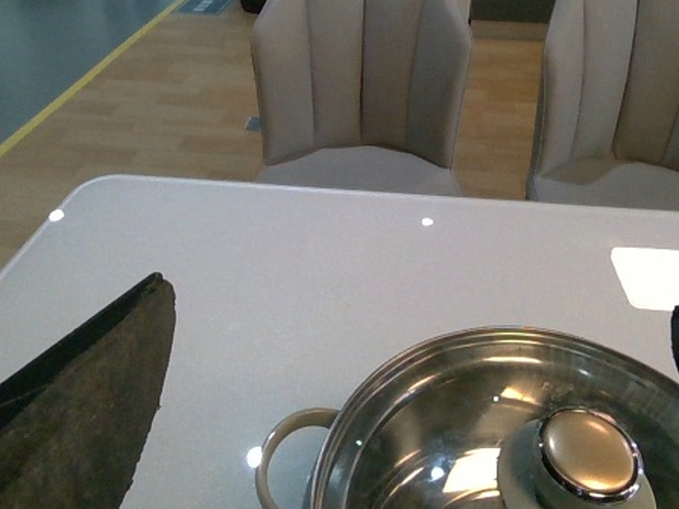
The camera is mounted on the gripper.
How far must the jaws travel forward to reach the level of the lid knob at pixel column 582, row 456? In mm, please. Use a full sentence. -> Ignoring sideways offset, the lid knob at pixel column 582, row 456 is ahead of the fingertips along the tool axis by 91 millimetres.
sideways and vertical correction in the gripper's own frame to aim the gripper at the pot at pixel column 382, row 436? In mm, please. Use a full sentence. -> The in-plane displacement from the gripper axis to the pot at pixel column 382, row 436 amounts to 2 millimetres right and 242 millimetres down.
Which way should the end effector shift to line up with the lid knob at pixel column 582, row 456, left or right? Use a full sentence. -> Relative to the gripper, the lid knob at pixel column 582, row 456 is on the right.
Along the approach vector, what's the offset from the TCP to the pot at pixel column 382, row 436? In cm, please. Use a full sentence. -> Depth-wise, along the approach, the pot at pixel column 382, row 436 lies in front of the fingers by 15 centimetres.
